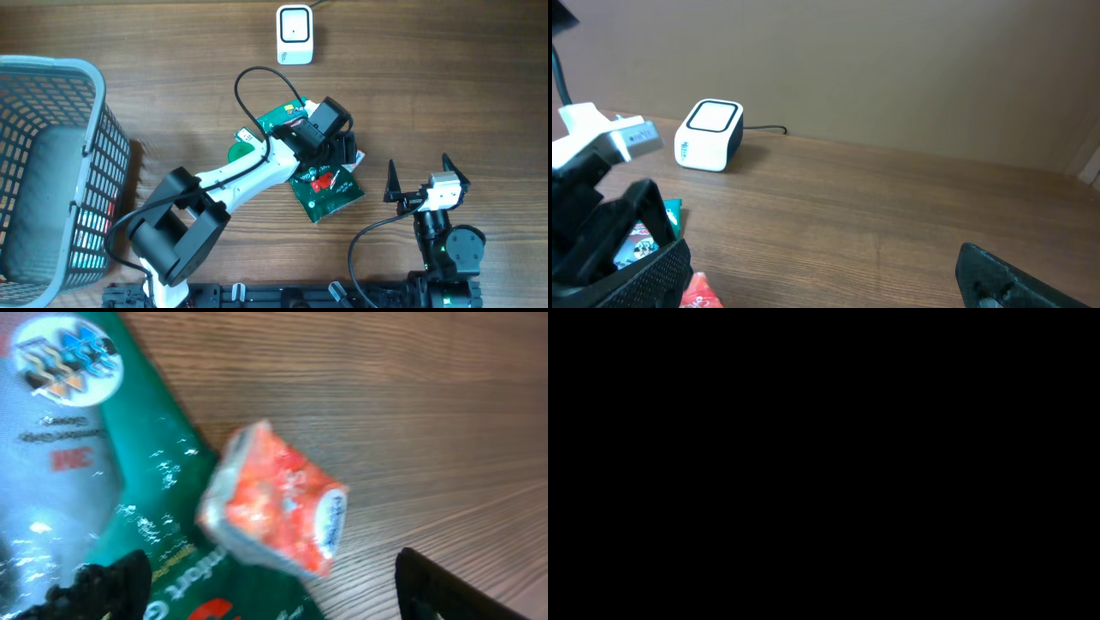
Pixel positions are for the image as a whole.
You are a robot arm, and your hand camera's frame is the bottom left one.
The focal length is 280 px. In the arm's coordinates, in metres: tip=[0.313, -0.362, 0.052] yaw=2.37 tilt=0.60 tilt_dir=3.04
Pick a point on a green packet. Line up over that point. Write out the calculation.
Green packet: pixel (128, 525)
Where the gripper would land: (245, 540)
Offset right in the image ≈ -0.044 m
Offset up in the image ≈ 0.005 m
Image right, in the arm's axes = (cos(yaw), sin(yaw)) = (cos(2.37), sin(2.37)) = (-0.717, 0.697)
Image up, in the arm's axes = (-sin(yaw), cos(yaw)) = (-0.697, -0.717)
Move = offset right × image right + offset up × image up = -0.044 × (-0.717, 0.697) + 0.005 × (-0.697, -0.717) = (0.028, -0.034) m
New position = tip + move = (0.313, -0.362) + (0.028, -0.034) = (0.341, -0.396) m
Length of the move = √(0.028² + (-0.034)²) = 0.044 m
Lined up before moving (within 0.02 m)? 0.044 ≥ 0.02, so no
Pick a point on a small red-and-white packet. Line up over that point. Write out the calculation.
Small red-and-white packet: pixel (276, 515)
Where the gripper would land: (245, 540)
Offset right in the image ≈ 0.015 m
Offset up in the image ≈ 0.009 m
Image right, in the arm's axes = (cos(yaw), sin(yaw)) = (cos(2.37), sin(2.37)) = (-0.717, 0.697)
Image up, in the arm's axes = (-sin(yaw), cos(yaw)) = (-0.697, -0.717)
Move = offset right × image right + offset up × image up = 0.015 × (-0.717, 0.697) + 0.009 × (-0.697, -0.717) = (-0.017, 0.004) m
New position = tip + move = (0.313, -0.362) + (-0.017, 0.004) = (0.296, -0.358) m
Length of the move = √((-0.017)² + 0.004²) = 0.017 m
Lined up before moving (within 0.02 m)? 0.017 < 0.02, so yes
